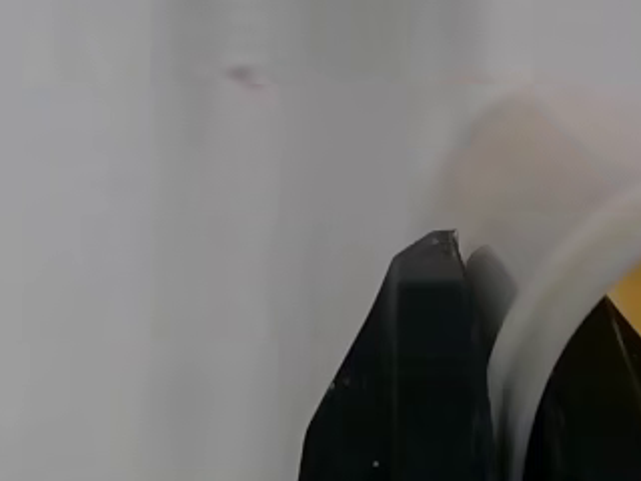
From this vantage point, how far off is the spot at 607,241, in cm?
6.9
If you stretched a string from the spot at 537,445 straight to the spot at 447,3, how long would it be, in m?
0.222
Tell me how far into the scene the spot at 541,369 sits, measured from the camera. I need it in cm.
6.5
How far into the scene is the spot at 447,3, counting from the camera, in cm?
25.9
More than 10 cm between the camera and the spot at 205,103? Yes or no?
yes
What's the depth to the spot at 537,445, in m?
0.062
